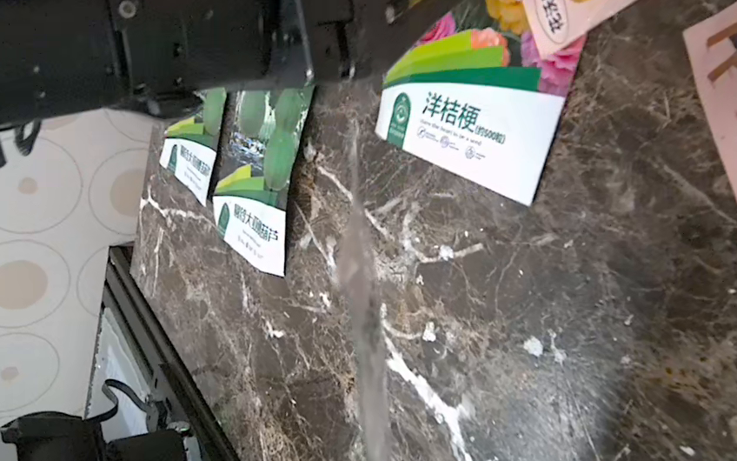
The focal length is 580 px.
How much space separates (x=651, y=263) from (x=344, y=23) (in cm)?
13.8

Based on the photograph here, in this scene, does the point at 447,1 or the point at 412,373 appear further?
the point at 412,373

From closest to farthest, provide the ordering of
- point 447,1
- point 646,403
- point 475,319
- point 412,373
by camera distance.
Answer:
point 646,403 < point 447,1 < point 475,319 < point 412,373

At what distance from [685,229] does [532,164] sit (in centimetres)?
6.8

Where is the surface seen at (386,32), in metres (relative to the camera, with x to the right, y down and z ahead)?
(0.008, -0.071, 0.226)

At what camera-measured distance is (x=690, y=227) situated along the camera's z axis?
0.198 m

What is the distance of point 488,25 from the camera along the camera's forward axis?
269mm

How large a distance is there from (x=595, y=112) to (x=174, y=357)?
45.4 centimetres

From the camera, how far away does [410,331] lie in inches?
12.06

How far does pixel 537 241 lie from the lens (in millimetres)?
246

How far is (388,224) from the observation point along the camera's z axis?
0.321 metres

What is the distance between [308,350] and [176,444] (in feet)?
0.578

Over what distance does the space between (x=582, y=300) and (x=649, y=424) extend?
0.048m

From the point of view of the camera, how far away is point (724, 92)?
18.7cm

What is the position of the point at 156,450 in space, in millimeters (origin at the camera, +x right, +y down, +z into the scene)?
(-167, 163, 473)

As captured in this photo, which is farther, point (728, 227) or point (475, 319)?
point (475, 319)

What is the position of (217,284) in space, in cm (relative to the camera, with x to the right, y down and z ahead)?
(-12.4, 4.2, 49.1)

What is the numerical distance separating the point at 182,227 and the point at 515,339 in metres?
0.383

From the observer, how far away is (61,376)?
75.0 cm

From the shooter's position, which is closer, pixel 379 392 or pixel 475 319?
pixel 475 319

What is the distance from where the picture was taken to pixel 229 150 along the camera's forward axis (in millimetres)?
464

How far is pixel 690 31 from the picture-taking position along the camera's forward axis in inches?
7.77

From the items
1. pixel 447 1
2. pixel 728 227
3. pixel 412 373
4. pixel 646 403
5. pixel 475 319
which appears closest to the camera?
pixel 728 227
